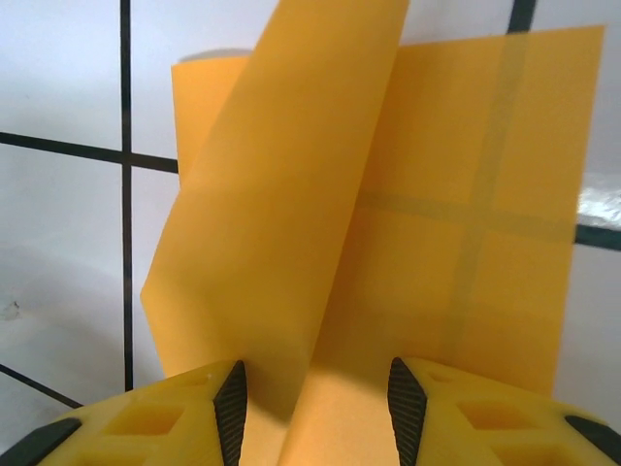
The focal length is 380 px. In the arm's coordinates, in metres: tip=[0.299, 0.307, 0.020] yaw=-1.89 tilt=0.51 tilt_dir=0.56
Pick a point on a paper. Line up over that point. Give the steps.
Paper: pixel (437, 252)
Where the gripper would land: (329, 365)
Offset right in the picture ≈ 0.025 m
Offset up in the picture ≈ 0.032 m
Picture right, in the arm's axes = (cos(yaw), sin(yaw)) = (cos(-1.89), sin(-1.89)) = (-0.314, -0.949)
Picture up, in the arm's axes = (-sin(yaw), cos(yaw)) = (0.949, -0.314)
Move = offset right · picture right + offset up · picture up = 0.025 · (-0.314, -0.949) + 0.032 · (0.949, -0.314) = (0.023, -0.034) m
Target = tip + move = (0.299, 0.307) + (0.023, -0.034) = (0.322, 0.273) m
Distance to move = √(0.023² + (-0.034)²) = 0.041 m
Lined up before moving (within 0.02 m)? 0.041 ≥ 0.02, so no
